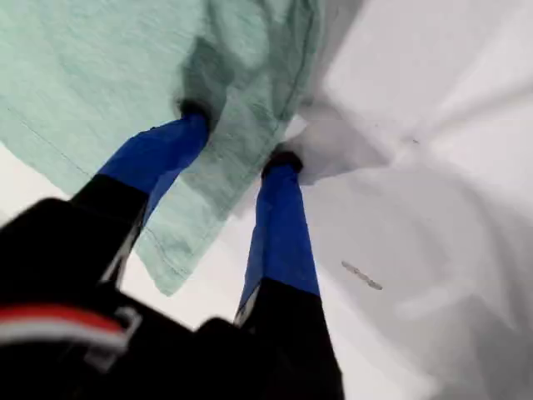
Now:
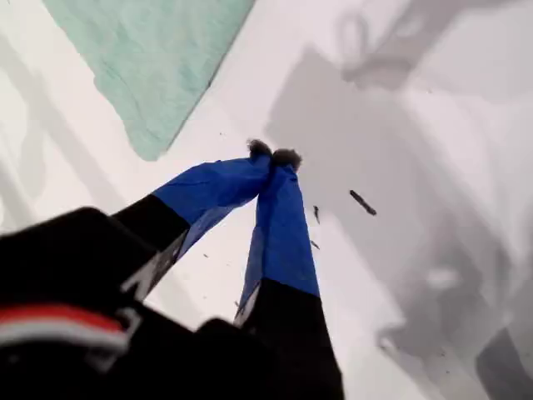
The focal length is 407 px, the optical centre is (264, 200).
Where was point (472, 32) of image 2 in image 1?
[411, 72]
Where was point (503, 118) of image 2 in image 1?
[472, 158]
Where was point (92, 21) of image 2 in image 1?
out of view
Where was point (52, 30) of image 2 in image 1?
out of view
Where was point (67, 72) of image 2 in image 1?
out of view
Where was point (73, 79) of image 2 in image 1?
out of view
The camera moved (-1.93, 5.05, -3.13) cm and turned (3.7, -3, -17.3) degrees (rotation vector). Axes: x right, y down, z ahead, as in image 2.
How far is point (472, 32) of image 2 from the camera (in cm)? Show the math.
In image 1: (411, 72)
Lens distortion: small
Corrected for the turn = (411, 72) rotated by (-3.7, 3, 17.3) degrees = (461, 150)
Shift in y = 150 - 32 = 118 px
Pixels from centre = 150 - 200 = -50 px
Depth = (focal length · move down - pixels from centre · move ahead) / shift = (407 · 5.05 - (-50) · (-3.13)) / 118 = (2055.35 - 156.5) / 118 = 1898.85 / 118 = 16.1 cm
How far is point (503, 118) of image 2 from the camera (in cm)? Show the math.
In image 1: (472, 158)
Lens distortion: small
Corrected for the turn = (472, 158) rotated by (-3.7, 3, 17.3) degrees = (499, 252)
Shift in y = 252 - 118 = 134 px
Pixels from centre = 252 - 200 = 52 px
Depth = (focal length · move down - pixels from centre · move ahead) / shift = (407 · 5.05 - 52 · (-3.13)) / 134 = (2055.35 - (-162.76)) / 134 = 2218.11 / 134 = 16.6 cm
